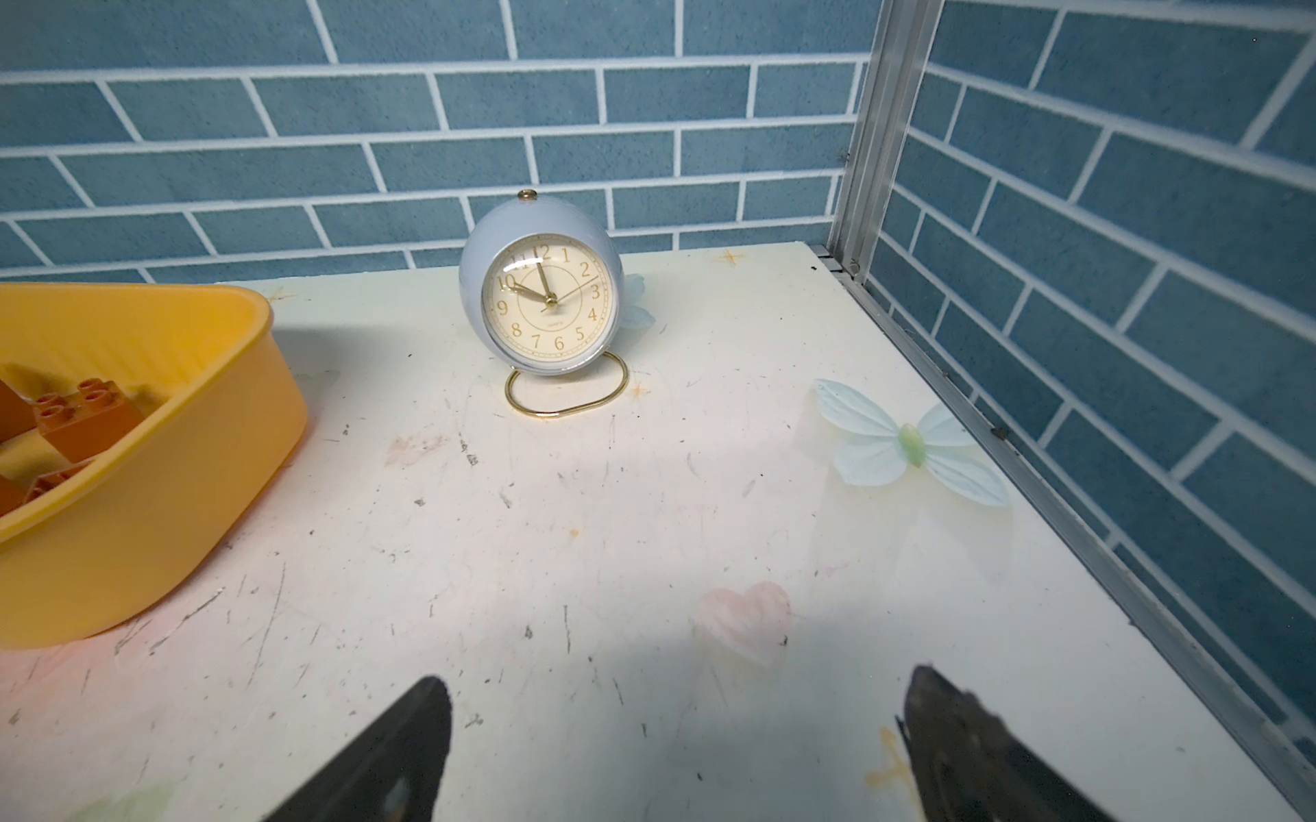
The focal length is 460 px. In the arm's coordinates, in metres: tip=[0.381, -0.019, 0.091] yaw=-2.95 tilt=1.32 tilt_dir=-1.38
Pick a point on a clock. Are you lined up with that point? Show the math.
Clock: pixel (548, 298)
Going straight down, the gripper lands at: (665, 801)
Error right in the image ≈ -0.062 m
Error up in the image ≈ 0.185 m
Image right, in the arm's axes = (cos(yaw), sin(yaw)) = (cos(-2.95), sin(-2.95)) = (-0.982, -0.190)
Image up, in the arm's axes = (-sin(yaw), cos(yaw)) = (0.190, -0.982)
Move = error right × image right + error up × image up = -0.062 × (-0.982, -0.190) + 0.185 × (0.190, -0.982) = (0.096, -0.170) m
Goal = tip + move = (0.381, -0.019) + (0.096, -0.170) = (0.477, -0.189) m
Distance to move = √(0.096² + (-0.170)²) = 0.195 m
Lined up (within 0.02 m)? 0.195 ≥ 0.02, so no
